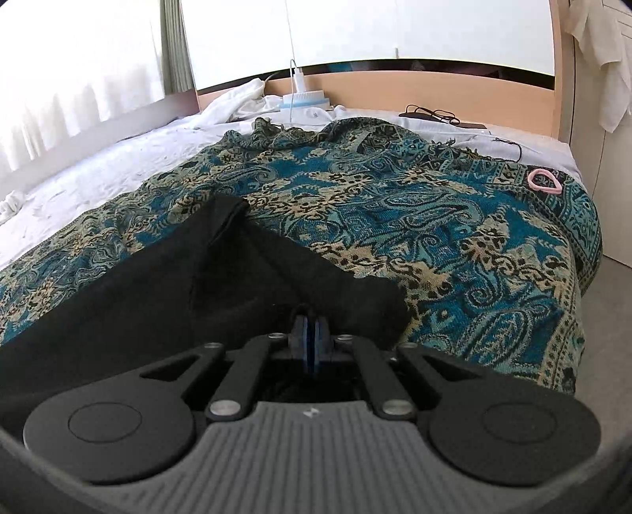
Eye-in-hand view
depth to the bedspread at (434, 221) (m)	0.220
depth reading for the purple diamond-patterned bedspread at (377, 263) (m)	no purple diamond-patterned bedspread in this image
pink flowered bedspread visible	N
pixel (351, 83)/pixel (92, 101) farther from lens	pixel (92, 101)
